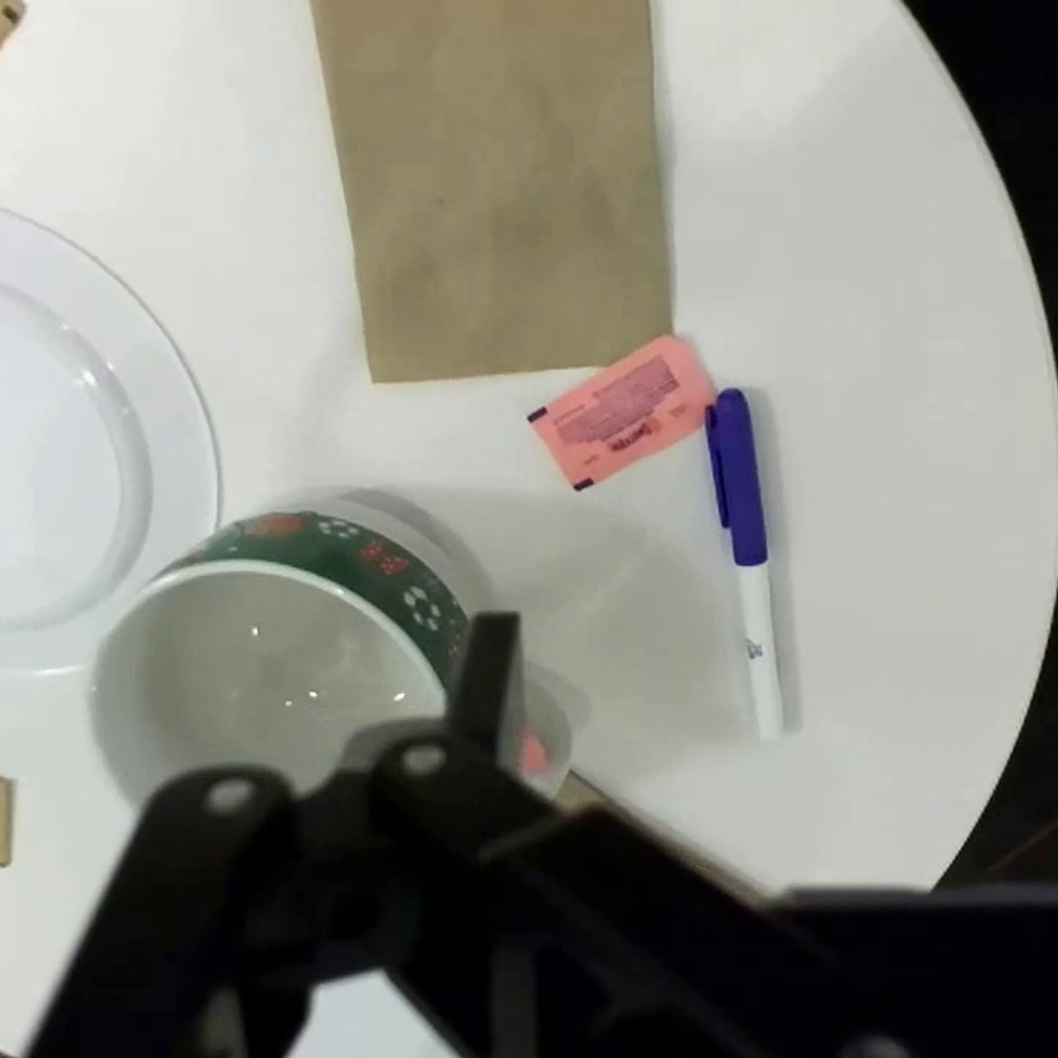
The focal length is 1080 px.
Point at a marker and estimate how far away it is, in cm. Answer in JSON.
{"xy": [732, 428], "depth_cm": 37.1}
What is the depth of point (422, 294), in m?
0.370
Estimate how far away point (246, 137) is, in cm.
35.9
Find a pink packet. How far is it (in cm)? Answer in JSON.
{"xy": [639, 401], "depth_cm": 37.8}
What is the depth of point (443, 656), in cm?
33.4
